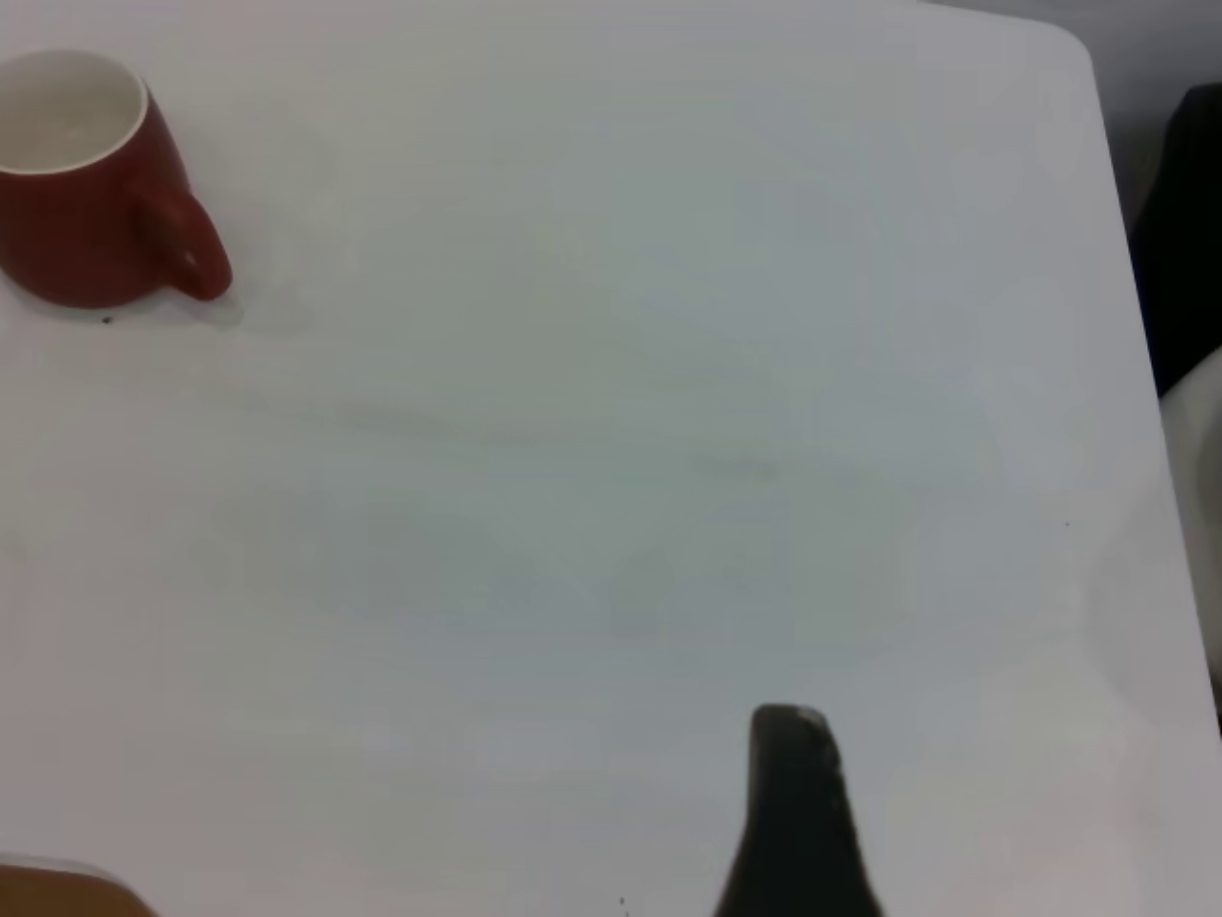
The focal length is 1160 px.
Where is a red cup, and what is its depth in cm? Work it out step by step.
Position in the image: (96, 182)
Endpoints: (116, 62), (116, 306)
Span in the image = 306 - 62 = 244 px
Actual span ≈ 11.0 cm
Distance from the camera = focal length · actual span / span in the image = 1160 · 11.0 / 244 = 52.3 cm
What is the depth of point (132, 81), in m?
0.524
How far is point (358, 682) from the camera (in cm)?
47.7
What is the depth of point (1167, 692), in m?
0.505
